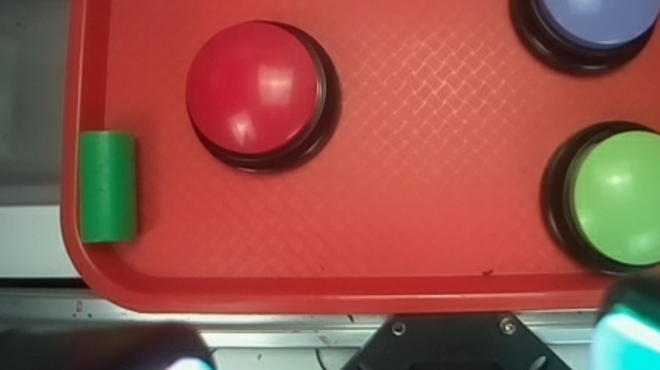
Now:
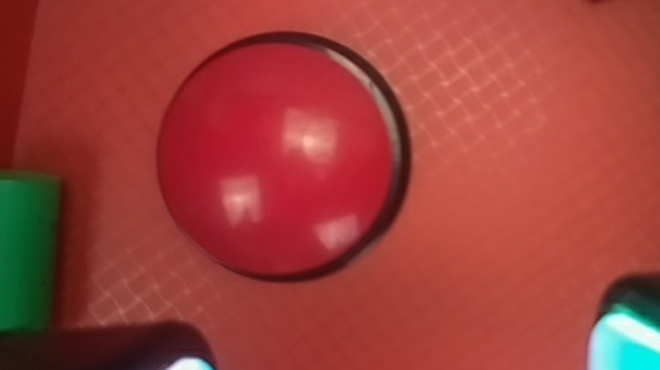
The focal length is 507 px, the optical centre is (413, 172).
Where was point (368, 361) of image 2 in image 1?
[339, 222]
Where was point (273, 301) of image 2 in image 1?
[272, 192]
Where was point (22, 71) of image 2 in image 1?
[103, 81]
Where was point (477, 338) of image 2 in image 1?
[409, 195]
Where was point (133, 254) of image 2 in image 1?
[183, 177]
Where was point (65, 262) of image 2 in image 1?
[142, 190]
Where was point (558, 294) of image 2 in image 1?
[459, 157]
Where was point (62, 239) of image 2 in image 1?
[138, 176]
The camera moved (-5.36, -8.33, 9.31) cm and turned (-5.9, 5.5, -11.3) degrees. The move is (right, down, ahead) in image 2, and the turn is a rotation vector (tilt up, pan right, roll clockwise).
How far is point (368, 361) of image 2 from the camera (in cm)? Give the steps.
Same point in image 1: (339, 222)
Lens distortion: small
Without the rotation = (339, 222) rotated by (5.9, -5.5, 11.3) degrees = (286, 150)
Disparity in y = 150 - 361 = -211 px
Pixels from centre = 150 - 172 = -22 px
Depth = (focal length × move down - pixels from centre × move ahead) / disparity = (507 × (-8.33) - (-22) × 9.31) / (-211) = (-4223.31 - (-204.82)) / (-211) = -4018.49 / (-211) = 19.0 cm
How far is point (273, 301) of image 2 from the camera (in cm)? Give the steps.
Same point in image 1: (272, 192)
Lens distortion: small
Without the rotation = (272, 192) rotated by (5.9, -5.5, 11.3) degrees = (222, 106)
Disparity in y = 106 - 301 = -195 px
Pixels from centre = 106 - 172 = -66 px
Depth = (focal length × move down - pixels from centre × move ahead) / disparity = (507 × (-8.33) - (-66) × 9.31) / (-195) = (-4223.31 - (-614.46)) / (-195) = -3608.85 / (-195) = 18.5 cm
